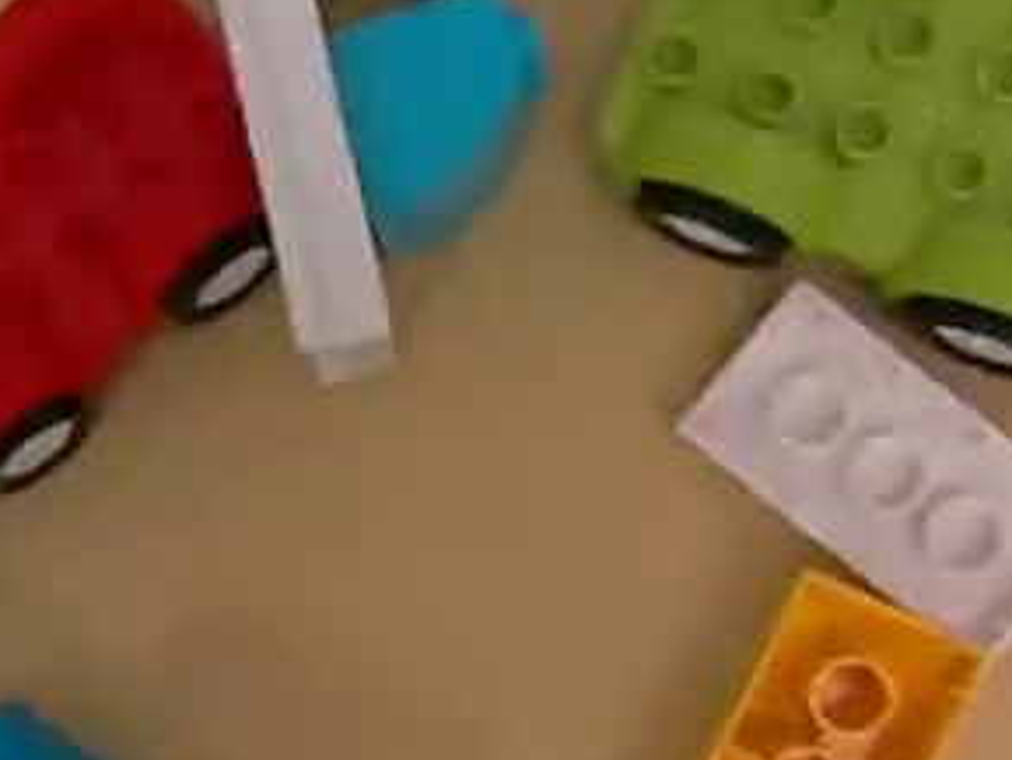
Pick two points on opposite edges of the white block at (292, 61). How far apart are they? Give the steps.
Real span ~ 1.4 cm
Edges: (237, 75), (325, 54)
Apparent span = sqrt((325 - 237)**2 + (75 - 54)**2) = 90 px
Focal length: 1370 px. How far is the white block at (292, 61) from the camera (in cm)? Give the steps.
Distance = focal length * real span / apparent span = 1370 * 1.4 / 90 = 21.3 cm
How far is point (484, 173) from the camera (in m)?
0.23
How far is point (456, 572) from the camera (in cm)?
25.3
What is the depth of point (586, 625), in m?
0.25
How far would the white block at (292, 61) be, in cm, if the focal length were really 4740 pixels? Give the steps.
Distance = focal length * real span / apparent span = 4740 * 1.4 / 90 = 73.7 cm
